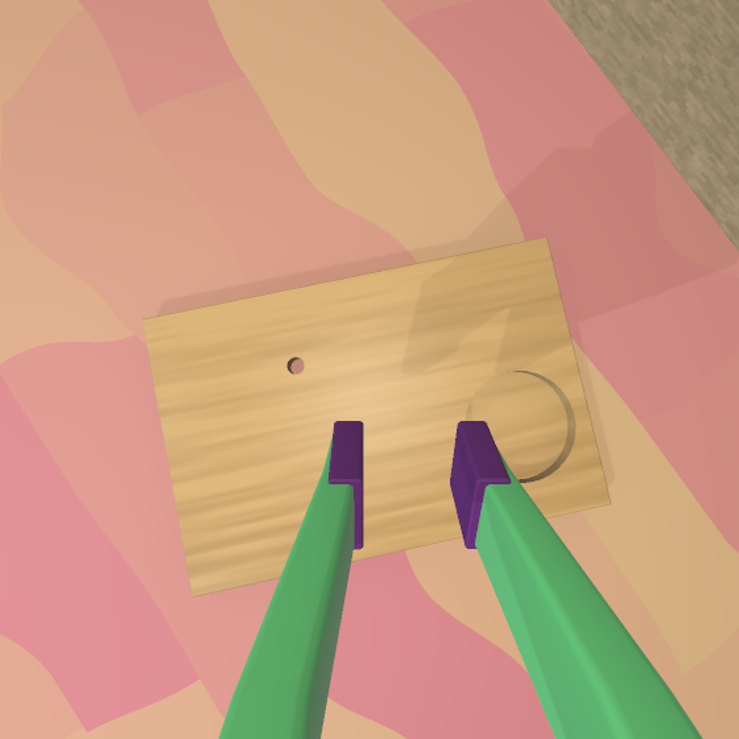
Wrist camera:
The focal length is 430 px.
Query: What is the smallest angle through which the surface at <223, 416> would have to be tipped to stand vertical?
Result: 90°
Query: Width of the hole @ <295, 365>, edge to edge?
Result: 7 millimetres
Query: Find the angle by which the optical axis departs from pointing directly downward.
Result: 4°
